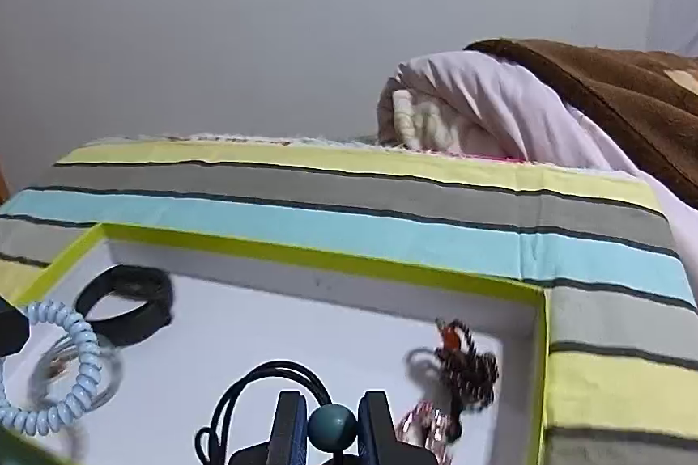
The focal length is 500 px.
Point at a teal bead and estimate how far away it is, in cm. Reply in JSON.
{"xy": [332, 427], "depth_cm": 11.5}
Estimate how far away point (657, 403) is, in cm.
19.7
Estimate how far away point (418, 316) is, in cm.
25.9
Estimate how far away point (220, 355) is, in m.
0.252
